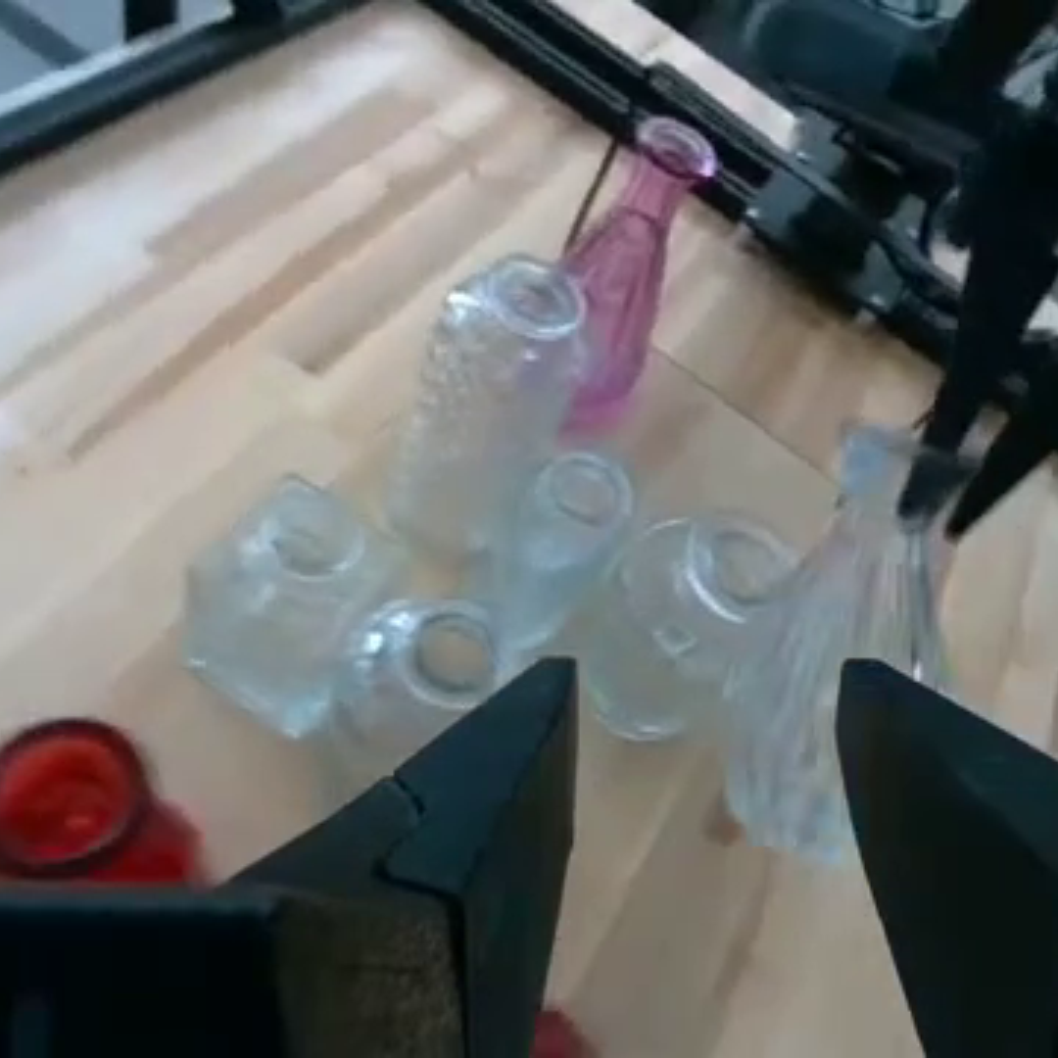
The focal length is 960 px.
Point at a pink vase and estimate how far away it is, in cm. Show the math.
Pixel: (612, 263)
Endpoints: (564, 257), (658, 291)
Span in the image = sqrt((658 - 564)^2 + (291 - 257)^2) = 100 px
True span: about 4.4 cm
Distance from the camera = focal length * true span / span in the image = 960 * 4.4 / 100 = 42.2 cm
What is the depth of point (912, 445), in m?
0.235
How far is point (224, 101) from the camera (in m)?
0.563
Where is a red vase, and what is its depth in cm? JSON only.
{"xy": [72, 818], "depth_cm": 21.1}
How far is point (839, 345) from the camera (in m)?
0.673
